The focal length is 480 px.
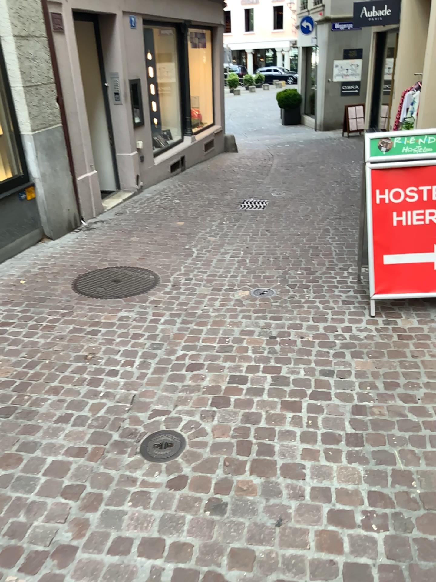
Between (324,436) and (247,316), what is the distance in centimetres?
138

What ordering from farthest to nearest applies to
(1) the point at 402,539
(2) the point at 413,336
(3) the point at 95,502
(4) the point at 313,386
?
1. (2) the point at 413,336
2. (4) the point at 313,386
3. (3) the point at 95,502
4. (1) the point at 402,539

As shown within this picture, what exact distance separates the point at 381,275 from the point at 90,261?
2700 mm

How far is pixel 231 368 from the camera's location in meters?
2.81

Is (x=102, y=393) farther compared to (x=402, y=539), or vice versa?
(x=102, y=393)

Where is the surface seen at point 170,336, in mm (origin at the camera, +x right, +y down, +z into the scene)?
(-312, 346, 3219)

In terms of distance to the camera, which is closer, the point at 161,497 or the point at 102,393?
the point at 161,497

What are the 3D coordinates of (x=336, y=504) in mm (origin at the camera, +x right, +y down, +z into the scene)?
(449, 829, 1818)

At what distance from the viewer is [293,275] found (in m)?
4.17

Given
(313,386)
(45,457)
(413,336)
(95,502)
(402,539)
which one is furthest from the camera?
(413,336)

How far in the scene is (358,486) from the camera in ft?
6.20

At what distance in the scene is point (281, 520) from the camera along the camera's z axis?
1.77 meters

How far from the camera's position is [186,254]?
4.82 metres

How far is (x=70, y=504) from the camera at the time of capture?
1.91 meters

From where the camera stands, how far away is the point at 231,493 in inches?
75.2

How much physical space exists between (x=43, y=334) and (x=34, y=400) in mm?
783

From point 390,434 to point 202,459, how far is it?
842 millimetres

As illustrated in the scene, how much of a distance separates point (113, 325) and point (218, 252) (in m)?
1.77

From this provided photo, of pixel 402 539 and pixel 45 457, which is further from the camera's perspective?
pixel 45 457

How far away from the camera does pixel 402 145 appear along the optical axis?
3211mm

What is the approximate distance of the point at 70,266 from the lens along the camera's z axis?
454 cm

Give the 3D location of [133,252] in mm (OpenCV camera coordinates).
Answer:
(-840, -326, 4875)

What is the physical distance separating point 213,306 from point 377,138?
5.57ft
